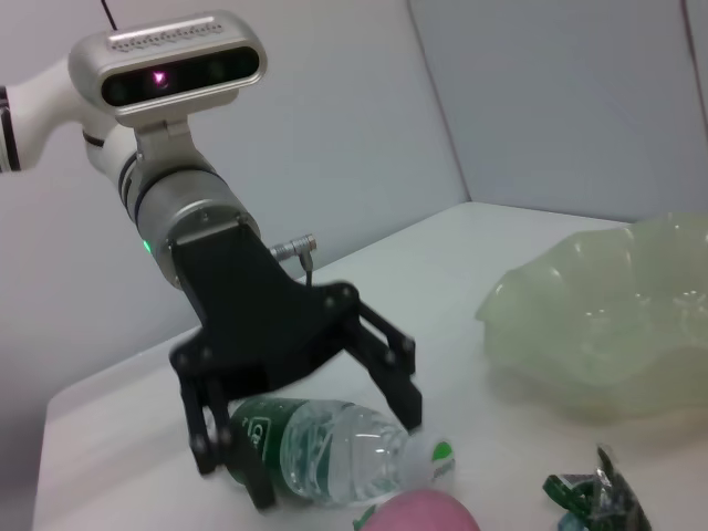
Depth of the point at (408, 103) from the viewer, in centimetres?
Approx. 88.9 centimetres.

What's the as-the-crow-flies distance from the point at (158, 391) to the point at (574, 178), in centimetres?
Approx. 49.0 centimetres.

Locate a bottle with one point.
(322, 451)

